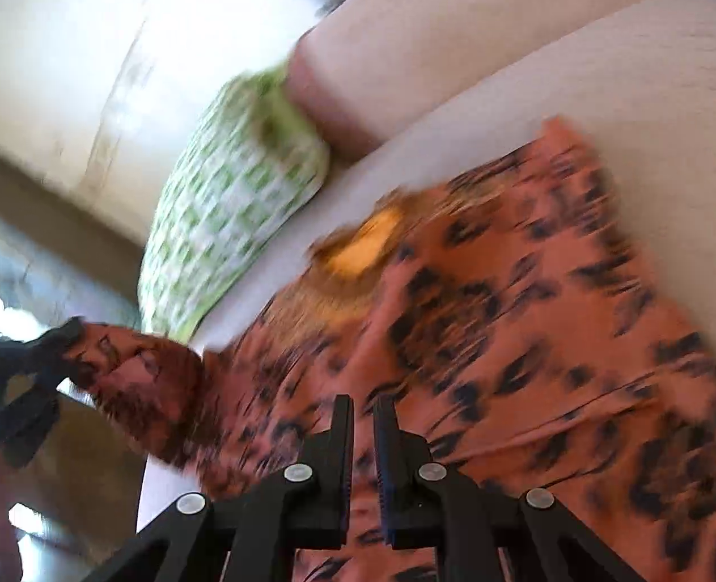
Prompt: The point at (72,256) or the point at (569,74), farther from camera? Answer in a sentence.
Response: The point at (72,256) is deeper.

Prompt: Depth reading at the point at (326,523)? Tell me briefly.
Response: 5.8 cm or so.

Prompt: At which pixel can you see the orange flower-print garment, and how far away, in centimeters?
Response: (549,344), 14.9 cm

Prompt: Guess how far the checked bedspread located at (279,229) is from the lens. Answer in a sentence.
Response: I can't spot any checked bedspread.

